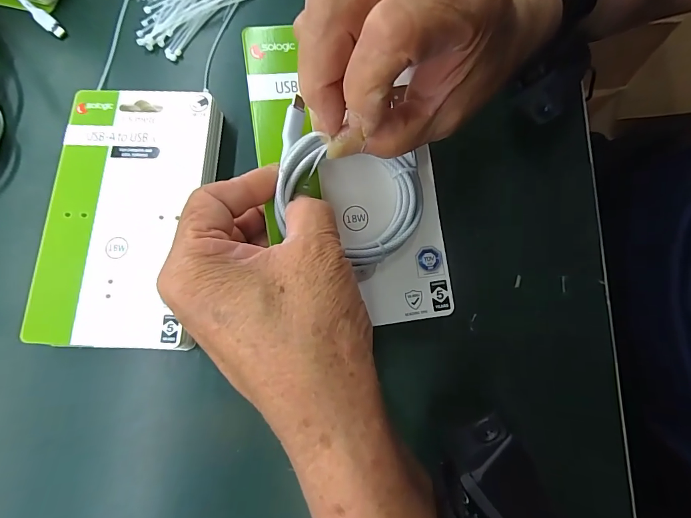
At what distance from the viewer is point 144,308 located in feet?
0.780

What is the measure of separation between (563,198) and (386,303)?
166 millimetres

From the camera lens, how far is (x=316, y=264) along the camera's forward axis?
0.506 ft

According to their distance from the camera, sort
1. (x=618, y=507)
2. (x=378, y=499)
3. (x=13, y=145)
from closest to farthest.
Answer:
(x=378, y=499), (x=618, y=507), (x=13, y=145)

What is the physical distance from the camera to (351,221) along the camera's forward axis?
219 mm

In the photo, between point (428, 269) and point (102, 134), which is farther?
point (102, 134)

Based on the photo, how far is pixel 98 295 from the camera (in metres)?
0.239

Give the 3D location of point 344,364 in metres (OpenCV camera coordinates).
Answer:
(0.000, 0.039, 0.139)

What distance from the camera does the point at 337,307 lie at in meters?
0.146

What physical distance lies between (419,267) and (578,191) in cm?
14.9

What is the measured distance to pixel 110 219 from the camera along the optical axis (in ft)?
0.822

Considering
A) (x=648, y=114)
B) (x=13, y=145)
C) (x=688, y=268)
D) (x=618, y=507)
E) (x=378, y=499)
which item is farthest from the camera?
(x=648, y=114)

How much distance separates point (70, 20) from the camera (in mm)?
314

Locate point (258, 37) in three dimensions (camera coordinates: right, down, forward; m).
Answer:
(-0.050, -0.128, 0.219)

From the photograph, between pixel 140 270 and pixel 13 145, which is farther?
pixel 13 145

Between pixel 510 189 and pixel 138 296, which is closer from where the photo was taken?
pixel 138 296

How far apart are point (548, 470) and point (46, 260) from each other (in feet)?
1.108

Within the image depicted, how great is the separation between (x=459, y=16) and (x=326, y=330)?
4.75 inches

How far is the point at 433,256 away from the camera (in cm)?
22.2

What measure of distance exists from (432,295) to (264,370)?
0.115 meters

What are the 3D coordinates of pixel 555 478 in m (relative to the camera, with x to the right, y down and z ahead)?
(0.124, 0.130, 0.224)

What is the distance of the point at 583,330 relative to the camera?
0.252 meters

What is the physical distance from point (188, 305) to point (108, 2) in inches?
12.67
